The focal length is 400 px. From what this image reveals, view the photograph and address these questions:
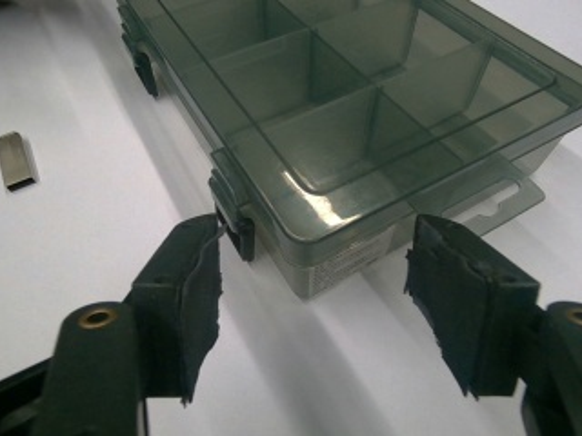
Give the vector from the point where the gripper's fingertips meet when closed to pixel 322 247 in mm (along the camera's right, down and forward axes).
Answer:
(3, 2, 2)

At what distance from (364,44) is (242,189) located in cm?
11.7

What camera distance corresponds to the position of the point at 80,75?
0.753 ft

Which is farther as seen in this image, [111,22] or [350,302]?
[111,22]

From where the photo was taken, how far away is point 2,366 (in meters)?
0.134

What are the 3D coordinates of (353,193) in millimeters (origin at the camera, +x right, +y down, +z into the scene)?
(19, -7, 120)

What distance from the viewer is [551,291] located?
0.492ft

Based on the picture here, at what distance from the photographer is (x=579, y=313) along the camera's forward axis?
65mm

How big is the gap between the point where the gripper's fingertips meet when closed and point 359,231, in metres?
0.016

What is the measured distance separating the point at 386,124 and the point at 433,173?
26 millimetres

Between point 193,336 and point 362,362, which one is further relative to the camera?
point 362,362

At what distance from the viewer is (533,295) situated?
6.9cm

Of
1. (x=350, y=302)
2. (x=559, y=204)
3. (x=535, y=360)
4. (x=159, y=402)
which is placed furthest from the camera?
(x=559, y=204)

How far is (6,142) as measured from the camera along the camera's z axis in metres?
0.193

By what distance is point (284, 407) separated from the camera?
127 millimetres

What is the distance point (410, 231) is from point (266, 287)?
5.8 cm

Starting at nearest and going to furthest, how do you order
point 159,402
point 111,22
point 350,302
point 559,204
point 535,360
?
point 535,360, point 159,402, point 350,302, point 559,204, point 111,22

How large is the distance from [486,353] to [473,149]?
0.080 metres

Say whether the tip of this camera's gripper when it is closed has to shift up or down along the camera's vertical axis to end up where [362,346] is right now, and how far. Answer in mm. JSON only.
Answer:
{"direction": "down", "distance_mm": 38}

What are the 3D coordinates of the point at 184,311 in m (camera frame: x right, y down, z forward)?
(-0.018, 0.016, 0.068)

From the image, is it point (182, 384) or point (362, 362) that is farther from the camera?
point (362, 362)

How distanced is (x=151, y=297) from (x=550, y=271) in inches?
6.00

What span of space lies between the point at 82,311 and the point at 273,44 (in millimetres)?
143

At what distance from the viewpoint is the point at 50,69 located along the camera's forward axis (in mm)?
233

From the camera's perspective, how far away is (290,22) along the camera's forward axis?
0.638 feet

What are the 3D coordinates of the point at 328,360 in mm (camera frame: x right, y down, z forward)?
(13, 49, 135)

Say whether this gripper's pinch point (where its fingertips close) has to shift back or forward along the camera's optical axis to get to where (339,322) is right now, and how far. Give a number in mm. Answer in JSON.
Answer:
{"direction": "forward", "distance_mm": 31}
